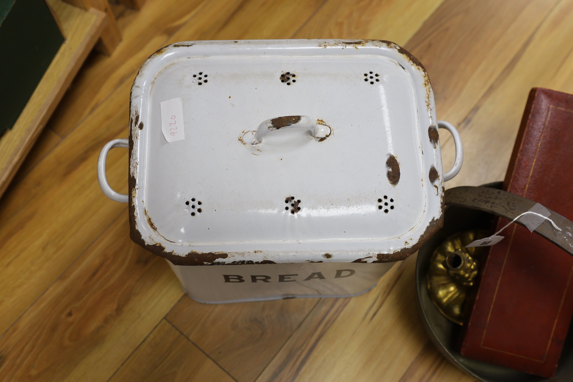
**Question:** How long is the enamel bread bin physically?
**Answer:** approx. 15.9 inches

**Question:** How long is the white paper tag at (172, 120) physically?
**Answer:** approx. 1.8 inches

**Question:** Find the true width of the white paper tag at (172, 120).
**Answer:** approx. 0.9 inches

**Question:** camera to the string on tag at (499, 239) distance pls
**Answer:** approx. 26.5 inches

**Question:** What depth would a depth sensor at the camera report for the brass candlestick?
**Answer:** approx. 29.8 inches

